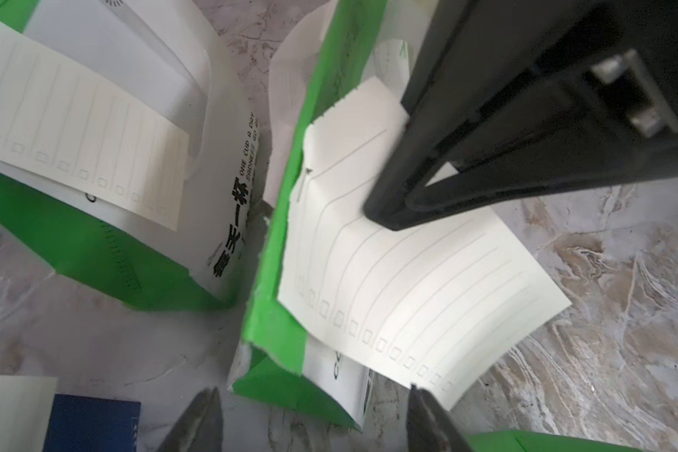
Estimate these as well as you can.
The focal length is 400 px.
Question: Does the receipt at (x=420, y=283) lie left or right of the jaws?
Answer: My answer: right.

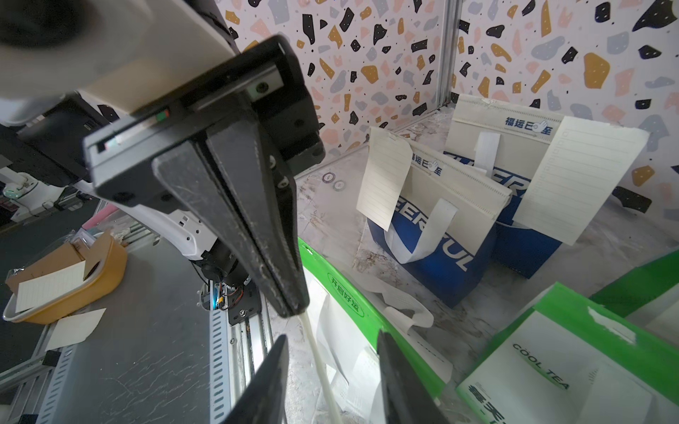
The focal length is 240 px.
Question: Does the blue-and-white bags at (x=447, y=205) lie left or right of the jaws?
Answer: My answer: right.

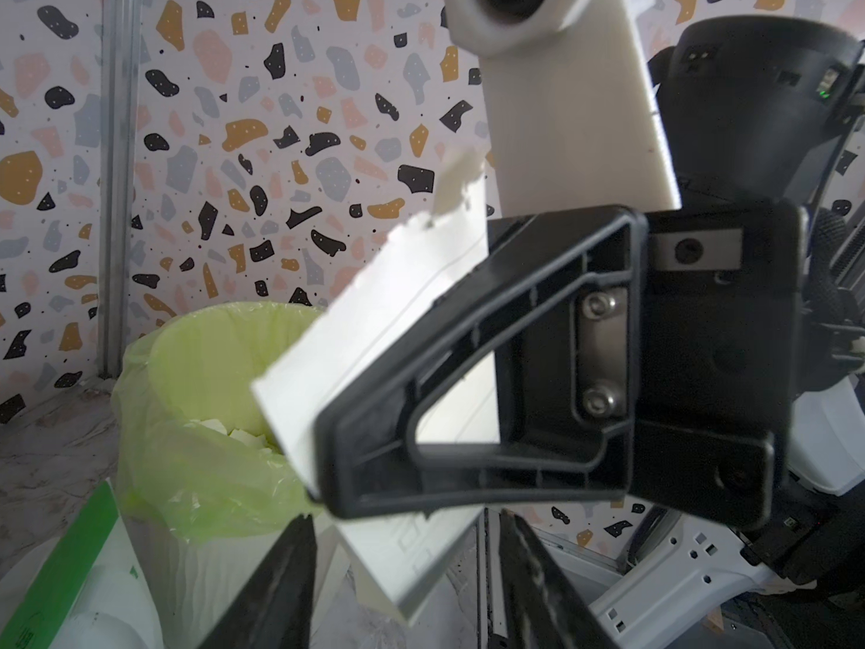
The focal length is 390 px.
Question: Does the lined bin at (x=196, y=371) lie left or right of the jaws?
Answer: My answer: left.

